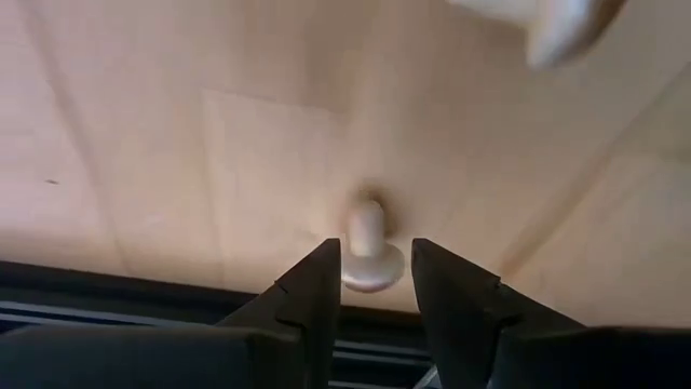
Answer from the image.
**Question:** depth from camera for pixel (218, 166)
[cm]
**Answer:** 13

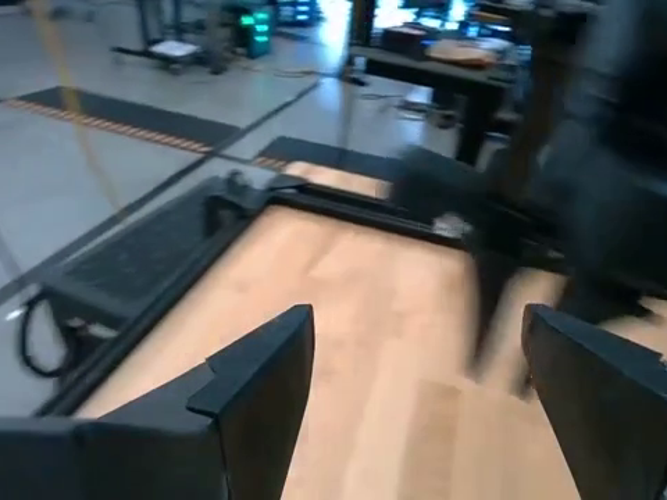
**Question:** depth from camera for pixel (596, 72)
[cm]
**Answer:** 18

